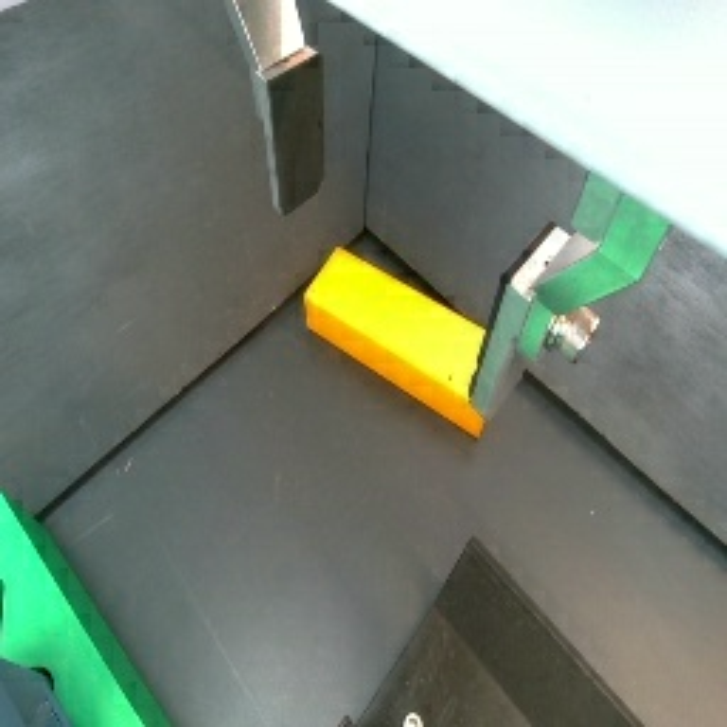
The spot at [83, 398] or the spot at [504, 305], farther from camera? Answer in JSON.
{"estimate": "spot at [83, 398]"}

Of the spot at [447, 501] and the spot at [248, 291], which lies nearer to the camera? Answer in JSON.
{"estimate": "spot at [447, 501]"}

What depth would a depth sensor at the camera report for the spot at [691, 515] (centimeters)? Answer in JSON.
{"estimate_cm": 29.2}

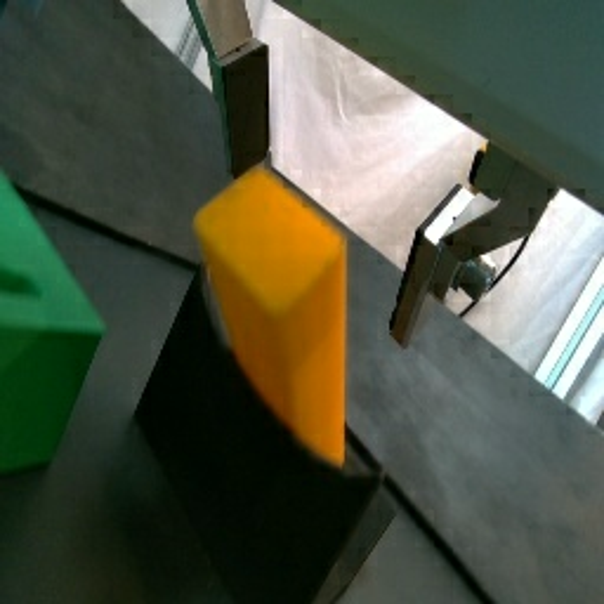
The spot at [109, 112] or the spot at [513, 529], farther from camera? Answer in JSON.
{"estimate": "spot at [109, 112]"}

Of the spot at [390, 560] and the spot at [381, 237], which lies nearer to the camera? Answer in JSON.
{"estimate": "spot at [390, 560]"}

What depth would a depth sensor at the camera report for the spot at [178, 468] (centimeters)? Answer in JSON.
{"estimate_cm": 18.2}

